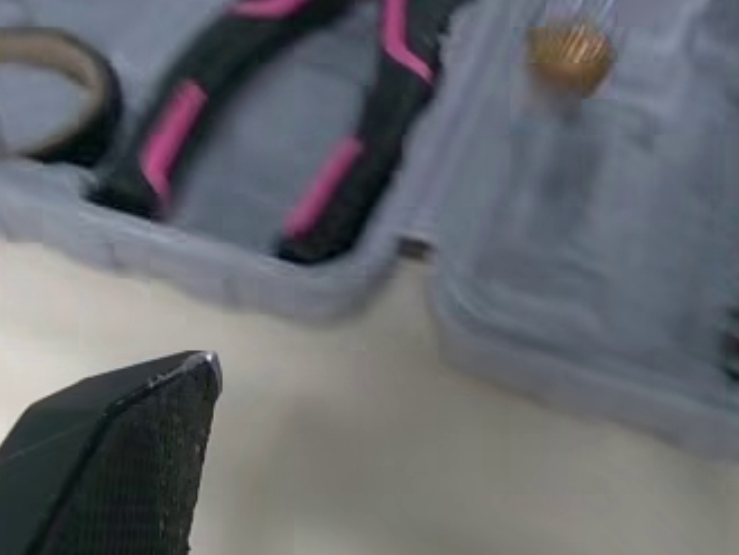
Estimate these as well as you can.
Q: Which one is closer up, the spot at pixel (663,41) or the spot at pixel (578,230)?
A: the spot at pixel (578,230)
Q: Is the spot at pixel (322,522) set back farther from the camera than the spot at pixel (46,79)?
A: no
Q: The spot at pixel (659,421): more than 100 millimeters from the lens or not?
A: yes
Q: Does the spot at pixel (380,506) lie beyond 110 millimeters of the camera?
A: yes
